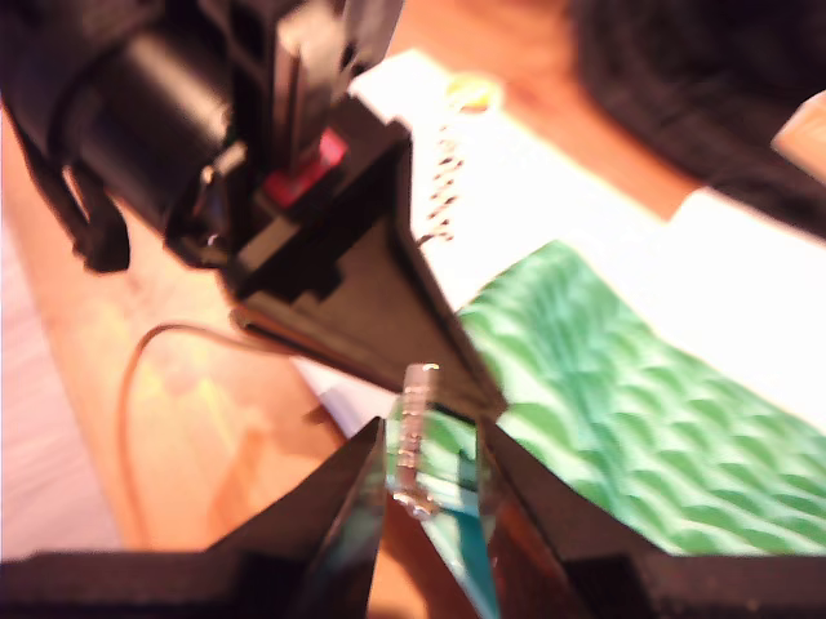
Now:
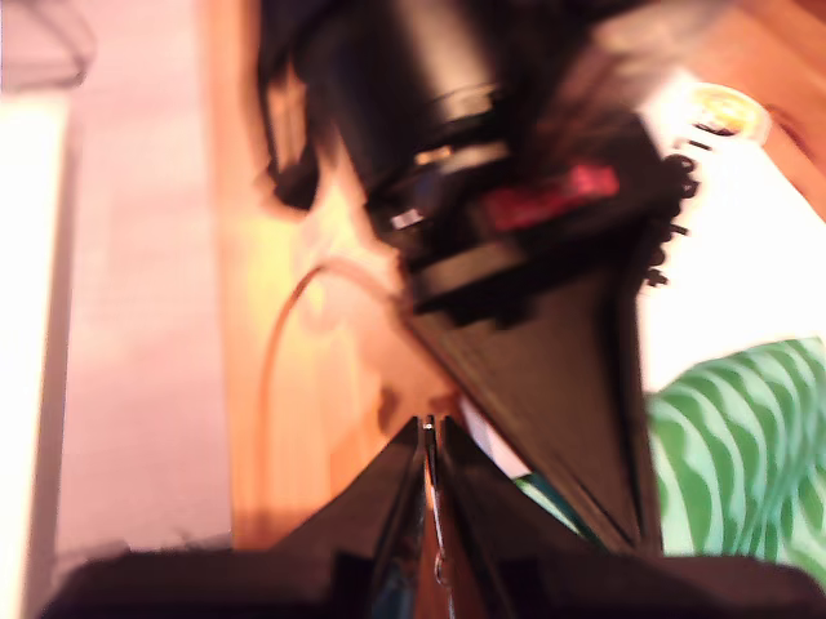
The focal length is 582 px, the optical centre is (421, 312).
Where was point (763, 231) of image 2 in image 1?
[490, 181]
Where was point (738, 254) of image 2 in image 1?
[476, 203]
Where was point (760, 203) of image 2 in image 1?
[483, 160]
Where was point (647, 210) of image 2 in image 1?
moved
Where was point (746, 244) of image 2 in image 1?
[480, 194]
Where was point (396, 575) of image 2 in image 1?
on the gripper
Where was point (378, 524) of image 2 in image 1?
on the gripper
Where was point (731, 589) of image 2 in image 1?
on the gripper
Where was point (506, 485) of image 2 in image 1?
on the gripper
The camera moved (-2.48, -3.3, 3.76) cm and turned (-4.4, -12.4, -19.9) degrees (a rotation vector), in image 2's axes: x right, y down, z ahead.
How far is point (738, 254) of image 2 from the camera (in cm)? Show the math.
Match in image 1: (476, 203)
Lens distortion: small
With the camera's turn undone = (476, 203) rotated by (4.4, 12.4, 19.9) degrees = (653, 200)
Parallax in x = 653 − 738 = -85 px
Pixels from centre = 653 − 421 = 232 px
Depth = (focal length × move right − pixels from centre × move ahead) / parallax = (582 × (-2.48) − 232 × 3.76) / (-85) = (-1443.36 − 872.32) / (-85) = -2315.68 / (-85) = 27.2 cm
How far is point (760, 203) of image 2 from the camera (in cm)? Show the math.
Match in image 1: (483, 160)
Lens distortion: small
With the camera's turn undone = (483, 160) rotated by (4.4, 12.4, 19.9) degrees = (677, 157)
Parallax in x = 677 − 760 = -83 px
Pixels from centre = 677 − 421 = 256 px
Depth = (focal length × move right − pixels from centre × move ahead) / parallax = (582 × (-2.48) − 256 × 3.76) / (-83) = (-1443.36 − 962.56) / (-83) = -2405.92 / (-83) = 29.0 cm
